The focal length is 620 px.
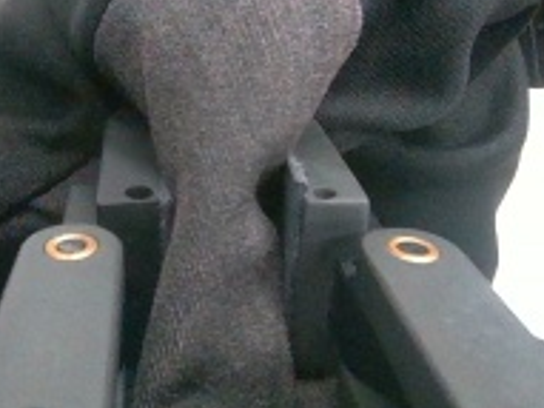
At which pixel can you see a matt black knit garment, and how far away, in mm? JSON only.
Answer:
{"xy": [232, 29], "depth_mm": 91}

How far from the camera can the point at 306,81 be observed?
0.314ft

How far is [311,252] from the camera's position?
9.0 cm

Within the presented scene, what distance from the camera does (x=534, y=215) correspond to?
1.487 feet

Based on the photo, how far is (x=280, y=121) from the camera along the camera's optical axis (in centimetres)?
9.5

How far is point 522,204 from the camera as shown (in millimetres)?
456

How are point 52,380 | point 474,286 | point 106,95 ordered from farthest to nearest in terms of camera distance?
point 106,95 → point 474,286 → point 52,380

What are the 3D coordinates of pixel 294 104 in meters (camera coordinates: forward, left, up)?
(0.096, -0.003, 0.015)

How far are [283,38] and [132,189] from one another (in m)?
0.03

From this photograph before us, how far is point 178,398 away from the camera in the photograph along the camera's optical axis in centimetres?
8.6

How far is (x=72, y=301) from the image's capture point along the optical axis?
0.07 metres

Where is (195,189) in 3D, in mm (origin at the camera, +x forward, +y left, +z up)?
(90, 11, 2)

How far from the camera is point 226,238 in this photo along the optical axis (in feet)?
0.29

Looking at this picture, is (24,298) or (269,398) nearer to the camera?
(24,298)

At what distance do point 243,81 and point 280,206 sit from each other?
0.066 ft

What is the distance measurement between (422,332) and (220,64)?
0.05 m

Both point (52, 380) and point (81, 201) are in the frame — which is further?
point (81, 201)

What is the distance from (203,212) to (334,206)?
0.060ft
